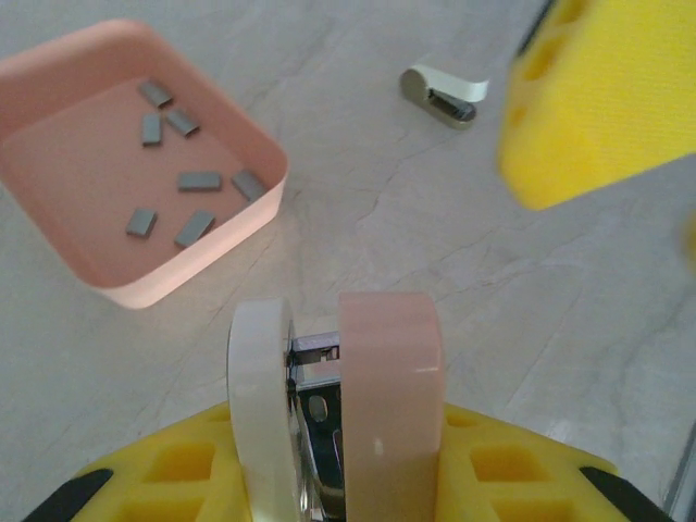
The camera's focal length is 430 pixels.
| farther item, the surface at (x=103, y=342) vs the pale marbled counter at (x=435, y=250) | The pale marbled counter at (x=435, y=250). |
